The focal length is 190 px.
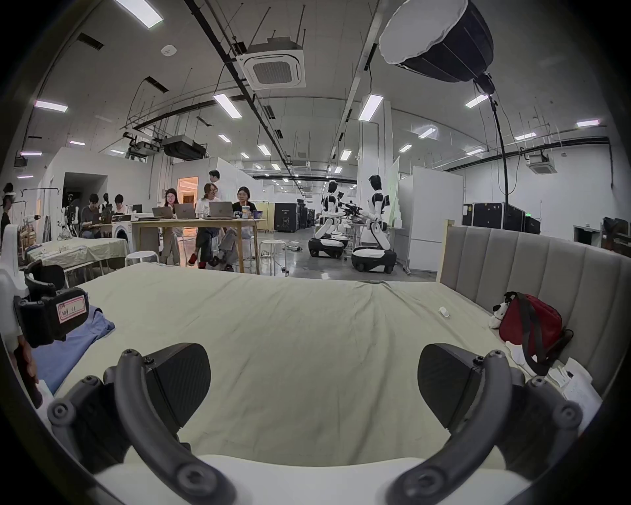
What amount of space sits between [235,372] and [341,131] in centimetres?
759.8

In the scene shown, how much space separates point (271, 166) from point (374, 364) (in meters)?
8.972

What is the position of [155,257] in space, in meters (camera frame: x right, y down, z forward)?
(-1.506, 0.048, 1.338)

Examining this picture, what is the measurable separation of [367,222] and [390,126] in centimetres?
445.3

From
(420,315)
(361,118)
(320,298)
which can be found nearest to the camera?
(420,315)

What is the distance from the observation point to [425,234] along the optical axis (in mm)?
2700

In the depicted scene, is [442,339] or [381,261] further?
[381,261]

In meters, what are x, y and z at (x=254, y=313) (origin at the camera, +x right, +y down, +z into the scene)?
(-0.199, 0.198, 0.568)

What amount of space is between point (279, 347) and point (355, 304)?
36.0cm

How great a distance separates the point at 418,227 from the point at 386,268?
84.8 centimetres

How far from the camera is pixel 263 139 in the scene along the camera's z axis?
698.4cm

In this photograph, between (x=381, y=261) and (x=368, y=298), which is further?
(x=381, y=261)

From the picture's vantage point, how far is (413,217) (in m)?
2.692

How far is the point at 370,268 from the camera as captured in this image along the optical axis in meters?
2.752

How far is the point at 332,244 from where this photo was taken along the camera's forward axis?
3.604m

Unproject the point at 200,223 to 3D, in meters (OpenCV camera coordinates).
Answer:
(-1.149, -0.293, 1.627)

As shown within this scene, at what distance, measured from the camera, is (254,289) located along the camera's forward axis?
76.3cm

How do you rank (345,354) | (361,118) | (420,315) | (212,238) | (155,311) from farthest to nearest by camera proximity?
1. (361,118)
2. (212,238)
3. (420,315)
4. (155,311)
5. (345,354)

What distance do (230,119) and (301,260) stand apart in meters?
6.795

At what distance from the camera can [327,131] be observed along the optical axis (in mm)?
7040

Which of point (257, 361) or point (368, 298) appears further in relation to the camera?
point (368, 298)

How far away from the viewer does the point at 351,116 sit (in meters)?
5.580

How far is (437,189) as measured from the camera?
98.66 inches
